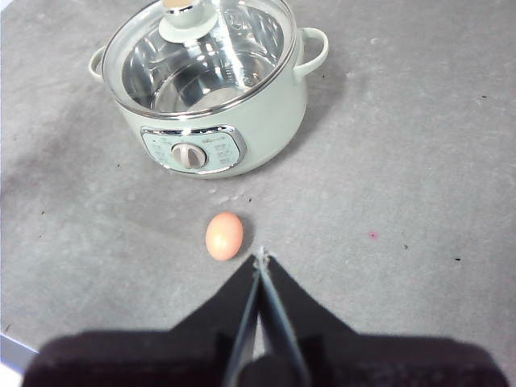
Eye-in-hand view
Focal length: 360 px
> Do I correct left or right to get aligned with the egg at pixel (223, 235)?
Left
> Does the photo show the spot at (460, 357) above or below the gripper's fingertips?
Below
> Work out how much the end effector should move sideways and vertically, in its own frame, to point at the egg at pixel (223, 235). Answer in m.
0.046 meters left, then 0.123 meters down
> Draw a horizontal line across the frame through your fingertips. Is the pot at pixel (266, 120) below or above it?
Above
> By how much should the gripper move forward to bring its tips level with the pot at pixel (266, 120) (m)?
About 0.303 meters
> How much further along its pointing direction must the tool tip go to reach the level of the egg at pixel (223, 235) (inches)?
About 9.9 inches
